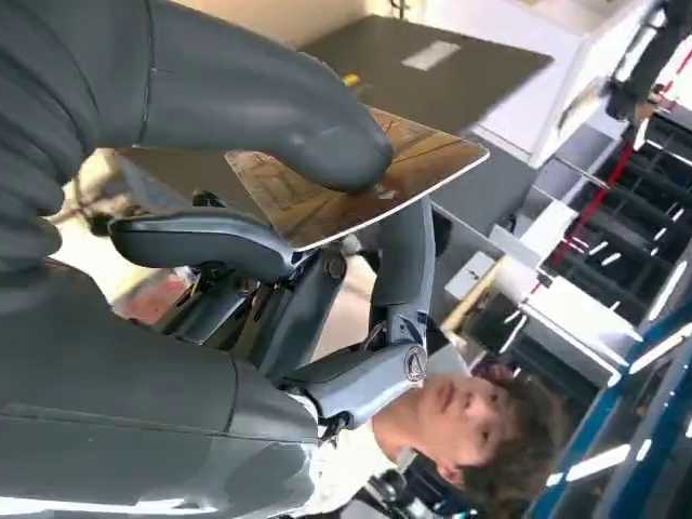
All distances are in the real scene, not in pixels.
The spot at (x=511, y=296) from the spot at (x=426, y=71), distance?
2.86 m
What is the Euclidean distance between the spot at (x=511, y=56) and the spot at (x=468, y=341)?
2.77 m
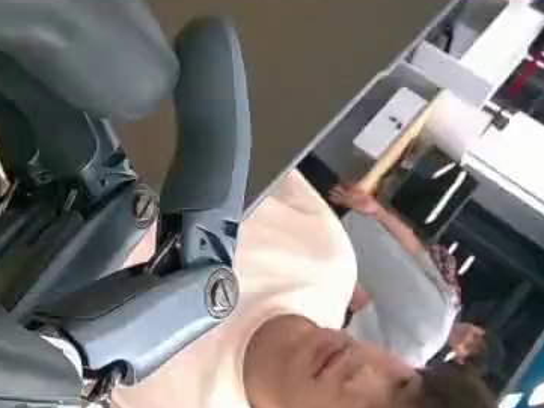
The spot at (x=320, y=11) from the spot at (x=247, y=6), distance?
0.04 m
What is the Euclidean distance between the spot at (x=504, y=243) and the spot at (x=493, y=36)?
1.68 m
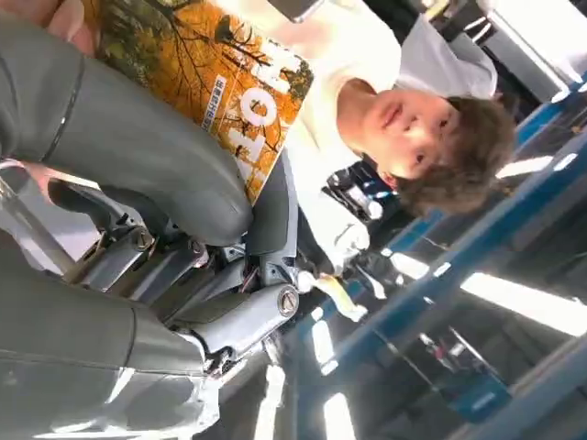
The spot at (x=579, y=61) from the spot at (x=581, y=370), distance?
4.38 m
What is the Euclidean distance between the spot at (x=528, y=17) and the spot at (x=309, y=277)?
4.66 m
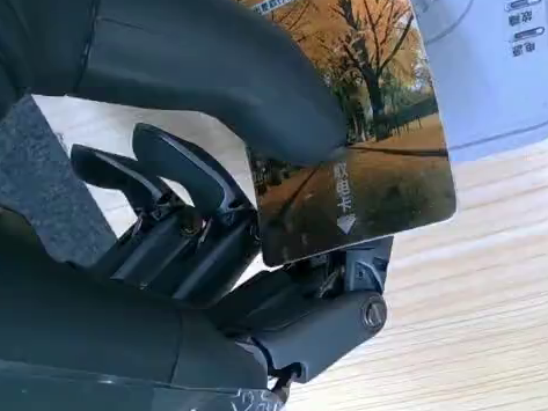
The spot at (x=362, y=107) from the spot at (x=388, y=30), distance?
0.02 m
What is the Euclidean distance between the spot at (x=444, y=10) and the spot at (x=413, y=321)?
0.14 m
